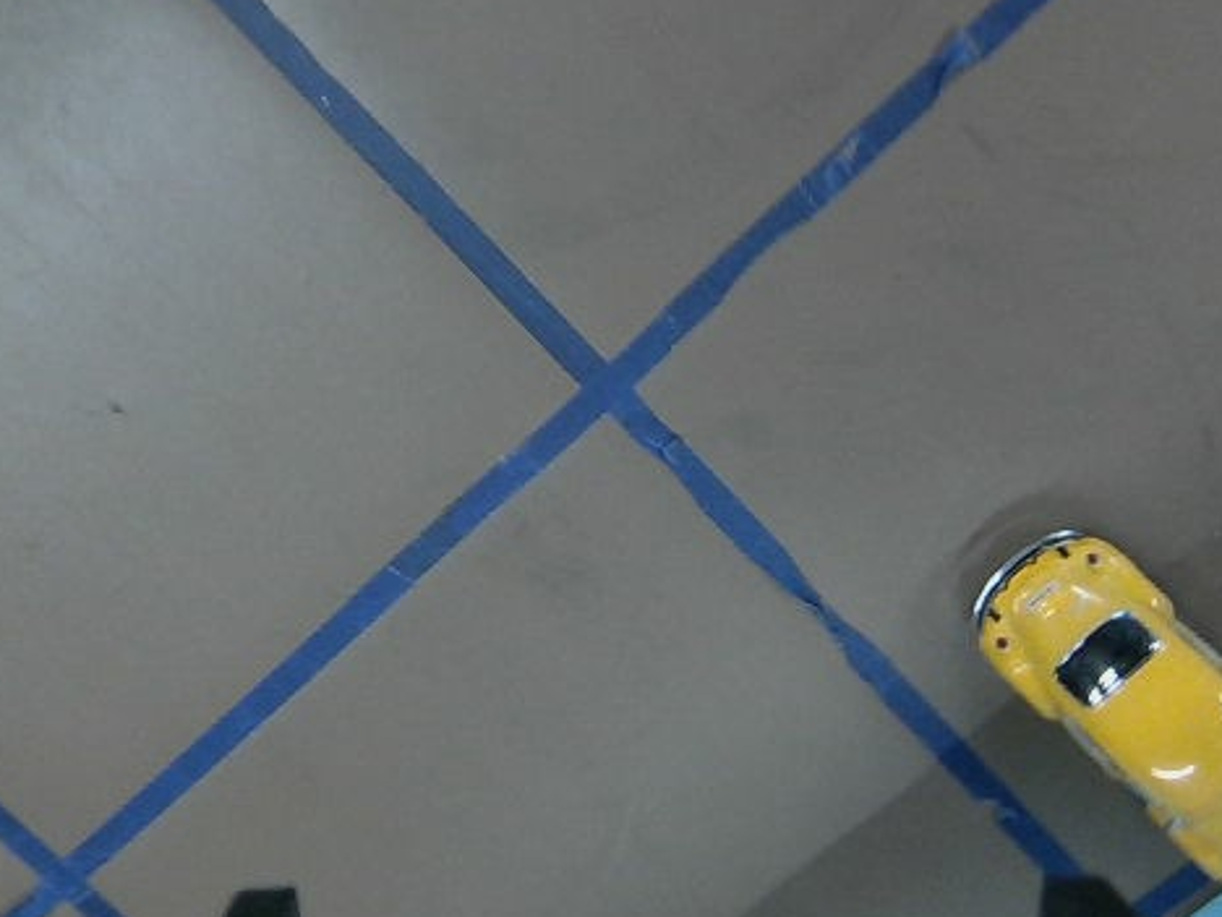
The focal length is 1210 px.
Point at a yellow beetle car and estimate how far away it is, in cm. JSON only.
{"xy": [1092, 643], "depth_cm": 33.2}
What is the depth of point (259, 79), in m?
0.336
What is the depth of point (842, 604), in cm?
36.4
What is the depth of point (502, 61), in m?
0.331
